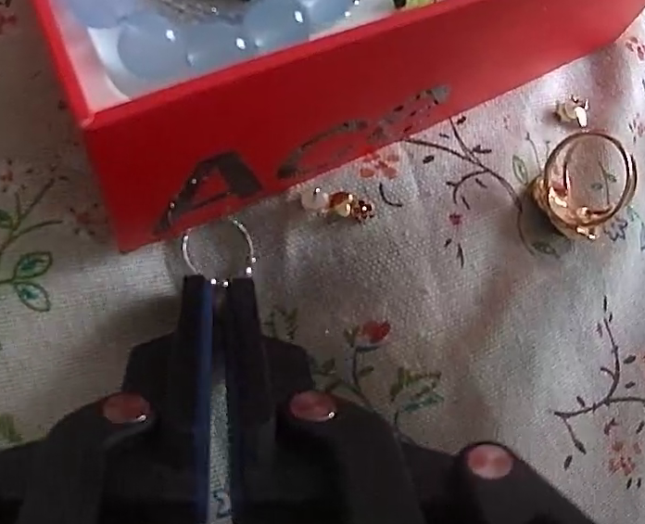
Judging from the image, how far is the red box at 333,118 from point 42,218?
6.6 centimetres

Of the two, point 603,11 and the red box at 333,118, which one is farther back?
point 603,11

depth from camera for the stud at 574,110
16.2 centimetres

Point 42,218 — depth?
11.3 centimetres

